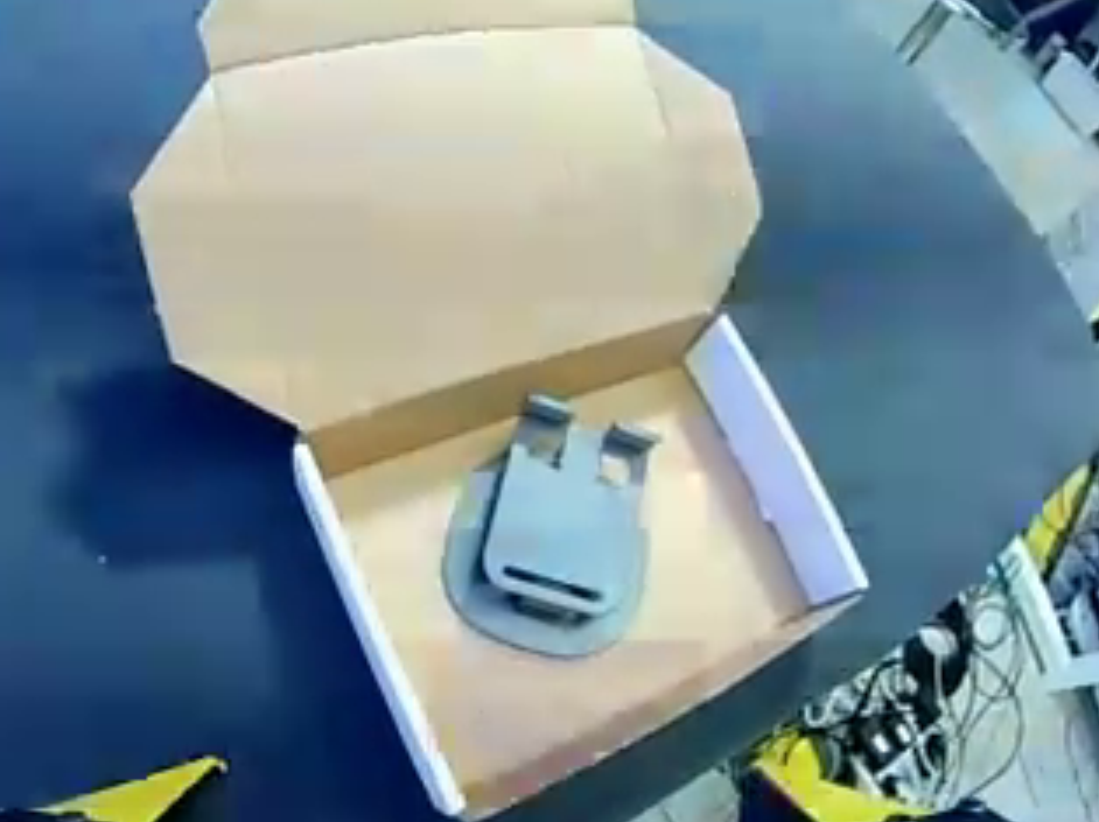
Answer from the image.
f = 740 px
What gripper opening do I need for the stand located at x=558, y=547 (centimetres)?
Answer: Best guess: 7.7 centimetres.
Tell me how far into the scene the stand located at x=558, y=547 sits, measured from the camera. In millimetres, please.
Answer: The stand located at x=558, y=547 sits about 281 millimetres away.
